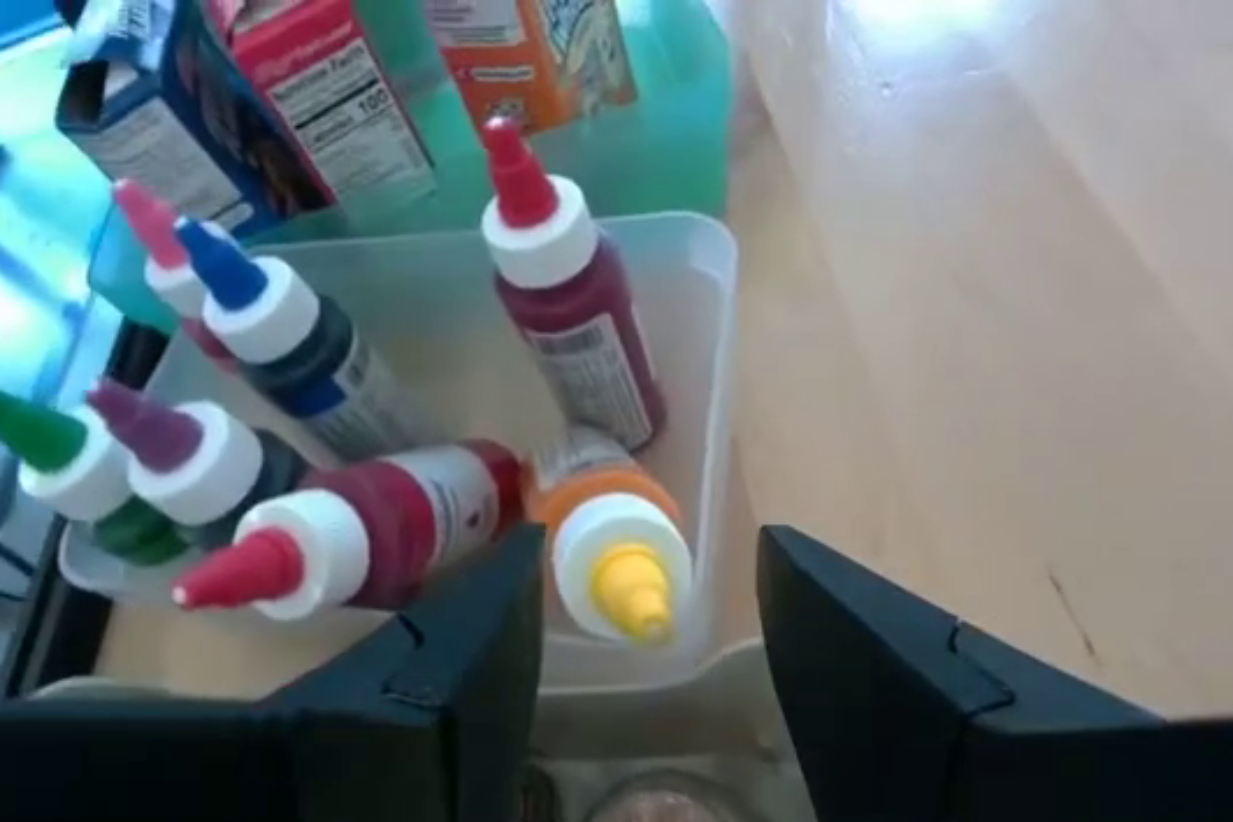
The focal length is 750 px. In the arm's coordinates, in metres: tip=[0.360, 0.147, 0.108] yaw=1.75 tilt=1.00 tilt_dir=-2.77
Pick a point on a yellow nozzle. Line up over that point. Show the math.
Yellow nozzle: at (632, 588)
Where the gripper would land: (704, 667)
Offset right in the image ≈ -0.008 m
Offset up in the image ≈ 0.006 m
Image right, in the arm's axes = (cos(yaw), sin(yaw)) = (cos(1.75), sin(1.75)) = (-0.178, 0.984)
Image up, in the arm's axes = (-sin(yaw), cos(yaw)) = (-0.984, -0.178)
Move = offset right * image right + offset up * image up = -0.008 * (-0.178, 0.984) + 0.006 * (-0.984, -0.178) = (-0.004, -0.009) m
Goal = tip + move = (0.360, 0.147) + (-0.004, -0.009) = (0.356, 0.138) m
Distance to move = sqrt((-0.004)^2 + (-0.009)^2) = 0.010 m
Lined up already (within 0.02 m)? 0.010 < 0.02, so yes
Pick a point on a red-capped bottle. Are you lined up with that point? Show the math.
Red-capped bottle: at (560, 270)
Where the gripper would land: (704, 667)
Offset right in the image ≈ -0.023 m
Offset up in the image ≈ 0.092 m
Image right, in the arm's axes = (cos(yaw), sin(yaw)) = (cos(1.75), sin(1.75)) = (-0.178, 0.984)
Image up, in the arm's axes = (-sin(yaw), cos(yaw)) = (-0.984, -0.178)
Move = offset right * image right + offset up * image up = -0.023 * (-0.178, 0.984) + 0.092 * (-0.984, -0.178) = (-0.086, -0.039) m
Goal = tip + move = (0.360, 0.147) + (-0.086, -0.039) = (0.274, 0.108) m
Distance to move = sqrt((-0.086)^2 + (-0.039)^2) = 0.094 m
Lined up (within 0.02 m)? 0.094 >= 0.02, so no
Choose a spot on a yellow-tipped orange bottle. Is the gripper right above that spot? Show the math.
Yellow-tipped orange bottle: at (607, 509)
Where the gripper would land: (704, 667)
Offset right in the image ≈ -0.014 m
Offset up in the image ≈ 0.026 m
Image right, in the arm's axes = (cos(yaw), sin(yaw)) = (cos(1.75), sin(1.75)) = (-0.178, 0.984)
Image up, in the arm's axes = (-sin(yaw), cos(yaw)) = (-0.984, -0.178)
Move = offset right * image right + offset up * image up = -0.014 * (-0.178, 0.984) + 0.026 * (-0.984, -0.178) = (-0.023, -0.018) m
Goal = tip + move = (0.360, 0.147) + (-0.023, -0.018) = (0.337, 0.129) m
Distance to move = sqrt((-0.023)^2 + (-0.018)^2) = 0.029 m
Lined up (within 0.02 m)? 0.029 >= 0.02, so no
